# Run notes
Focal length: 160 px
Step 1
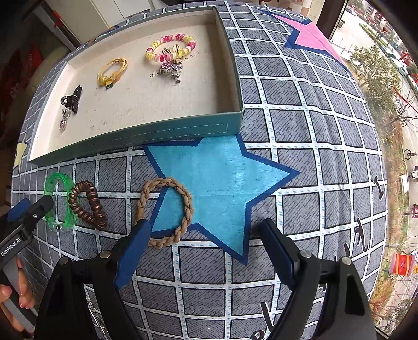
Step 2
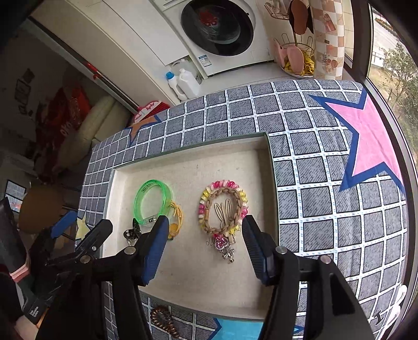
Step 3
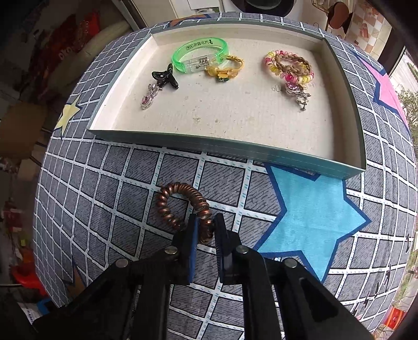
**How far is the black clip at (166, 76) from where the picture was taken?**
15.8 cm

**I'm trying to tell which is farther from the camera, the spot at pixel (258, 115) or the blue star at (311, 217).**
the spot at pixel (258, 115)

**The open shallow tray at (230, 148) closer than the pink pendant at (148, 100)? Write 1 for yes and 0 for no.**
1

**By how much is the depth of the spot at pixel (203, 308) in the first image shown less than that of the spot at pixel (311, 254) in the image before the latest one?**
2.4 cm

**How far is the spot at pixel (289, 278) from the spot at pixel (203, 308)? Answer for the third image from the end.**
9.4 cm

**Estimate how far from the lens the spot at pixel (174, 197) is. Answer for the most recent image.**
14.5 cm

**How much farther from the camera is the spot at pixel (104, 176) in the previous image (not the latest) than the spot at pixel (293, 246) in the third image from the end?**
29.3 cm

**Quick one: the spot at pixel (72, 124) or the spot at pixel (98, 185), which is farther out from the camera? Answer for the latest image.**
the spot at pixel (72, 124)

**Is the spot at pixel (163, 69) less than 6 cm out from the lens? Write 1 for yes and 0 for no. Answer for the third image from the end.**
0

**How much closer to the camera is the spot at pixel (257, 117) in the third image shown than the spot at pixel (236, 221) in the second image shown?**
2.6 cm

